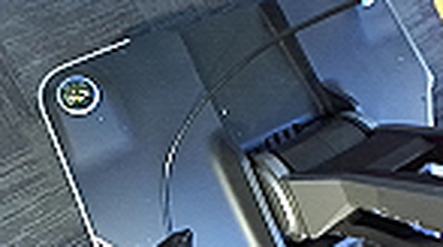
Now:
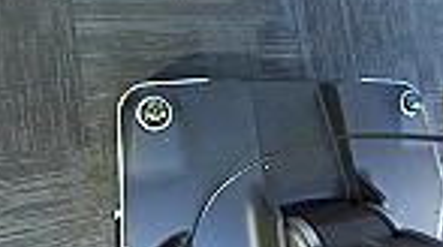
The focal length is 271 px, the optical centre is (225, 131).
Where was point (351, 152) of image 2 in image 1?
[311, 65]
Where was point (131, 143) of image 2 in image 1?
[63, 131]
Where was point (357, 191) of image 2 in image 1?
[329, 104]
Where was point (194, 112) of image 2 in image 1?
[124, 80]
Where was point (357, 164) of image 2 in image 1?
[320, 76]
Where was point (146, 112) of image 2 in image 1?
[66, 97]
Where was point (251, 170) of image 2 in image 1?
[207, 119]
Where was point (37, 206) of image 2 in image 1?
[28, 224]
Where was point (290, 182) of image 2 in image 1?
[256, 118]
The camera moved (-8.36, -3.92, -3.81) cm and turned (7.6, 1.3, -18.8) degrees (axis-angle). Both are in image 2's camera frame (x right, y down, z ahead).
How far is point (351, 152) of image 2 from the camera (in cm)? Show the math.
In image 1: (311, 65)
Lens distortion: small
With the camera's turn undone = (311, 65) rotated by (-7.6, -1.3, 18.8) degrees = (314, 131)
Disparity in x = 314 − 351 = -37 px
Pixels from centre = 314 − 225 = 89 px
Depth = (focal length × move right − pixels from centre × move ahead) / disparity = (271 × (-8.36) − 89 × (-3.81)) / (-37) = (-2265.56 − (-339.09)) / (-37) = -1926.47 / (-37) = 52.1 cm
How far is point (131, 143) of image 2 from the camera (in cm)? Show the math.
In image 1: (63, 131)
Lens distortion: small
With the camera's turn undone = (63, 131) rotated by (-7.6, -1.3, 18.8) degrees = (58, 113)
Disparity in x = 58 − 131 = -73 px
Pixels from centre = 58 − 225 = -167 px
Depth = (focal length × move right − pixels from centre × move ahead) / disparity = (271 × (-8.36) − (-167) × (-3.81)) / (-73) = (-2265.56 − 636.27) / (-73) = -2901.83 / (-73) = 39.8 cm
